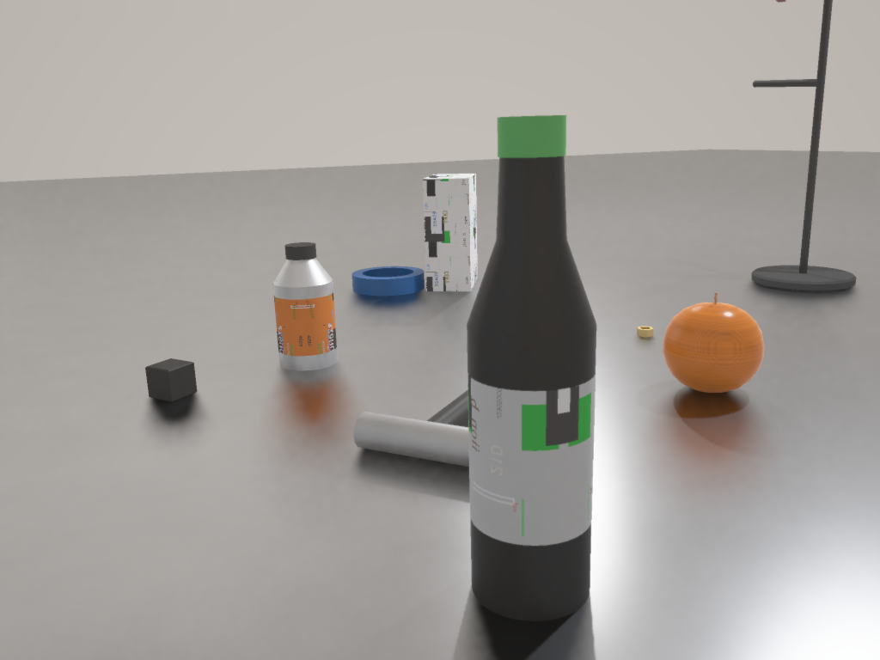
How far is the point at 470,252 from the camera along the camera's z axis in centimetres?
109.3

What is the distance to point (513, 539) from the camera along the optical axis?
0.357m

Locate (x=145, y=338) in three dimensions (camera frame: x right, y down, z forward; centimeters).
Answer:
(-34.3, 1.0, 90.0)

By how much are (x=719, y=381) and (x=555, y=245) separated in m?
0.359

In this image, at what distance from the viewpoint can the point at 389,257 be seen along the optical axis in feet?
4.672

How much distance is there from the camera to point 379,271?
117.3cm

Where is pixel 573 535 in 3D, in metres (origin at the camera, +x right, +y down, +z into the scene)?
(0.062, 0.096, 0.360)

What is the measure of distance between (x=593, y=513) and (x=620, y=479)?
0.053m

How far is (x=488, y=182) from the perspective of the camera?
3.287 metres

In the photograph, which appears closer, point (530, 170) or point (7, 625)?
point (530, 170)

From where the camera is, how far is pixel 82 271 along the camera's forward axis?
4.458 ft

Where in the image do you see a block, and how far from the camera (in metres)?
(171, 380), 0.676 metres

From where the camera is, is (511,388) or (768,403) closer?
(511,388)

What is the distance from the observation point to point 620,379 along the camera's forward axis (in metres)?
0.708

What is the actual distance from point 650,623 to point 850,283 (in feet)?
2.793

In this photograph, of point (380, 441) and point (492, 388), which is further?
point (380, 441)

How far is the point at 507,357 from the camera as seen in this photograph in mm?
336

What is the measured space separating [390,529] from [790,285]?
0.804m
